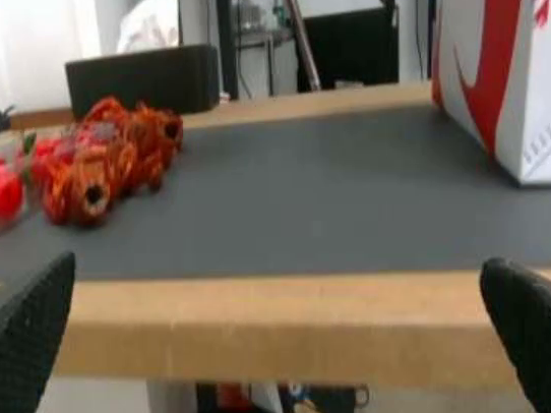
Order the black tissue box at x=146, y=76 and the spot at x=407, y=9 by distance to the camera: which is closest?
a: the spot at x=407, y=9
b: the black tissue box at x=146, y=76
b
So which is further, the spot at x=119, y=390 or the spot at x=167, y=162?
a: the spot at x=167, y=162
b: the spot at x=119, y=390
b
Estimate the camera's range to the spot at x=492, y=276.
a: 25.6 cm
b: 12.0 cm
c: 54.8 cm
b
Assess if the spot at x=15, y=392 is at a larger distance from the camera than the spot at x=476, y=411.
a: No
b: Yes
a
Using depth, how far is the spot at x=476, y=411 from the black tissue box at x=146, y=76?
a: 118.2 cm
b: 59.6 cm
a
